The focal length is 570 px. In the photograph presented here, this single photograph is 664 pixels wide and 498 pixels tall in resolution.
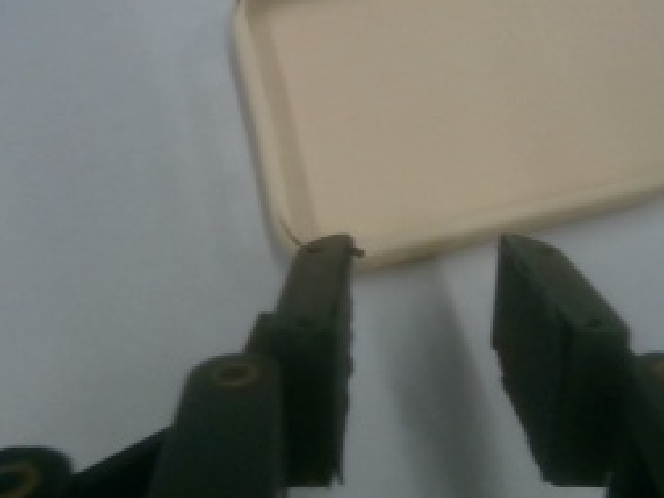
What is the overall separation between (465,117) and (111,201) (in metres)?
0.092

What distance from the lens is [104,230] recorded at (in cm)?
14.5

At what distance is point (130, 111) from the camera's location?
0.502ft

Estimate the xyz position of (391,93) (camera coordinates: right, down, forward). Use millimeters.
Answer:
(16, -41, 149)

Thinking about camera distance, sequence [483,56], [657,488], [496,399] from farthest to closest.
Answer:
[483,56] → [496,399] → [657,488]

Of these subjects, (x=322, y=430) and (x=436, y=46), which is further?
(x=436, y=46)

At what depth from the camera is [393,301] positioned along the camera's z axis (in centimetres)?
13.5

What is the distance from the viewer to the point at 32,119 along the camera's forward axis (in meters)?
0.154

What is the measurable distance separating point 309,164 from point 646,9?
4.00 inches

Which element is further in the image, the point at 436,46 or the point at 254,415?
the point at 436,46

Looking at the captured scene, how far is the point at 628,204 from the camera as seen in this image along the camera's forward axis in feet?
0.444

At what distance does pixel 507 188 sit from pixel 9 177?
0.126 m

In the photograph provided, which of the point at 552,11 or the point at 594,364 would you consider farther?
the point at 552,11

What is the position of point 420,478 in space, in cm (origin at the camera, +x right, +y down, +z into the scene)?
(1.9, 5.0, 12.4)

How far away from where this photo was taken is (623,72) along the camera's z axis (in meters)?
0.144

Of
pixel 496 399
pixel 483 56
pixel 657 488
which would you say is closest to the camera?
pixel 657 488

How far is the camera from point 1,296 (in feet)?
0.468

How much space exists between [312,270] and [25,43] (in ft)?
0.399

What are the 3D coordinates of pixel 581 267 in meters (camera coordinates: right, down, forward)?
(0.059, 0.004, 0.132)

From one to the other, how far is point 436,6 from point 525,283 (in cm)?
10.0

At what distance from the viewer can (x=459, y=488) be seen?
12.3 centimetres

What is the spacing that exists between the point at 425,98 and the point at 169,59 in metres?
0.069

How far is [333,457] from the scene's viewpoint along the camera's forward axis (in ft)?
0.257
